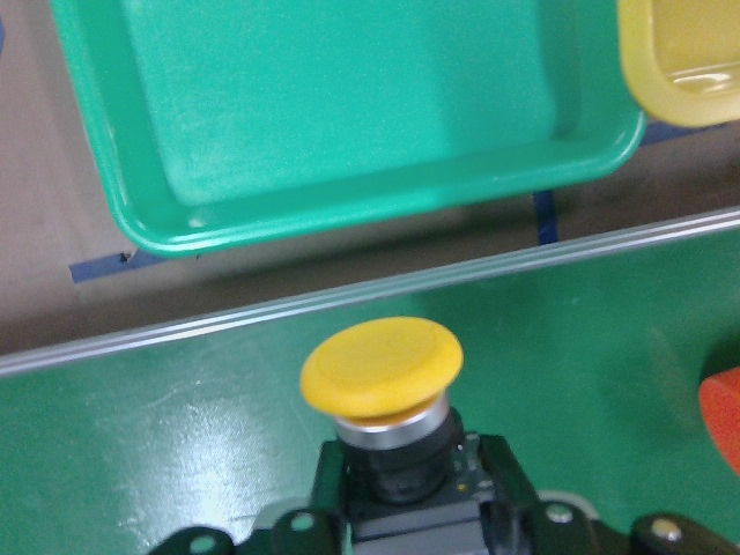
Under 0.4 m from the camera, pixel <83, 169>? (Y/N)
Y.
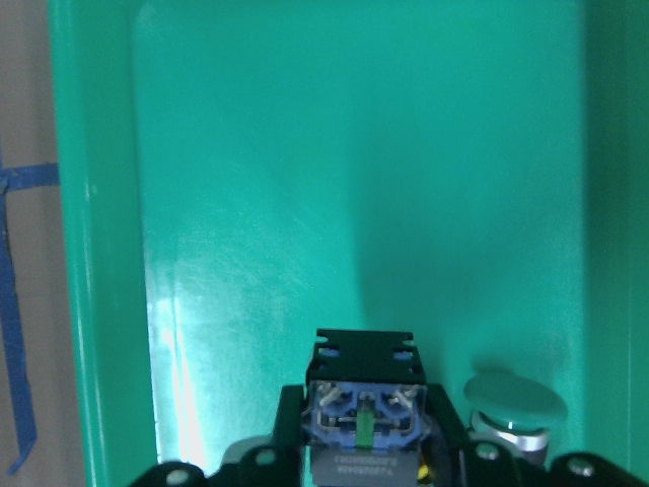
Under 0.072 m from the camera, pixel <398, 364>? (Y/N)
N.
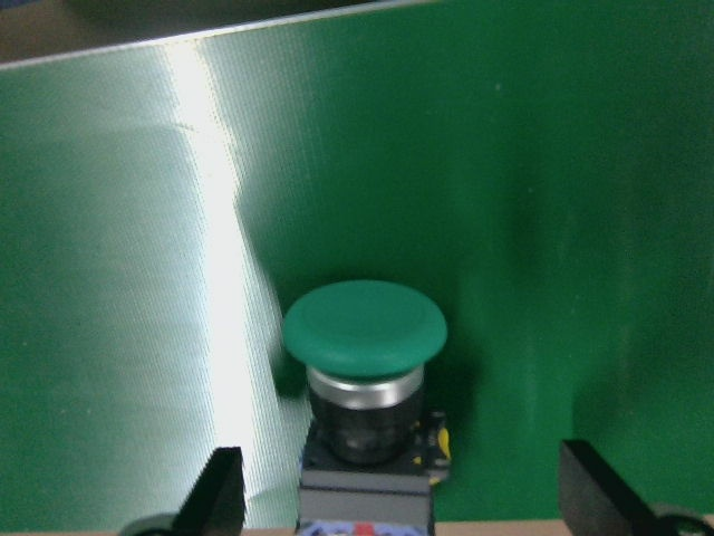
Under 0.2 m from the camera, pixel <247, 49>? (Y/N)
Y.
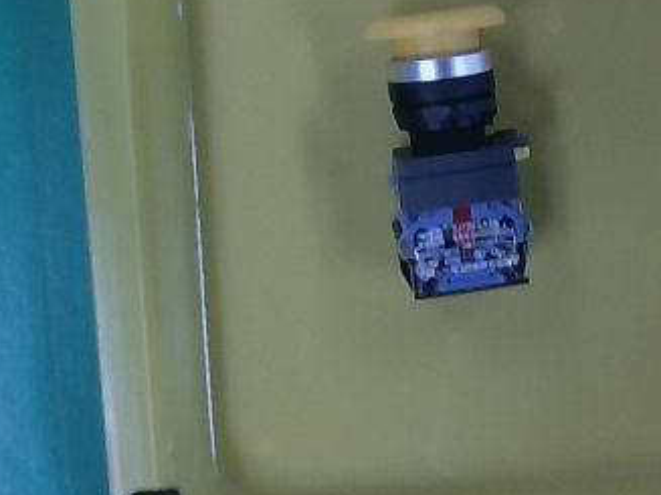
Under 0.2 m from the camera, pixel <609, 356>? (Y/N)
N.
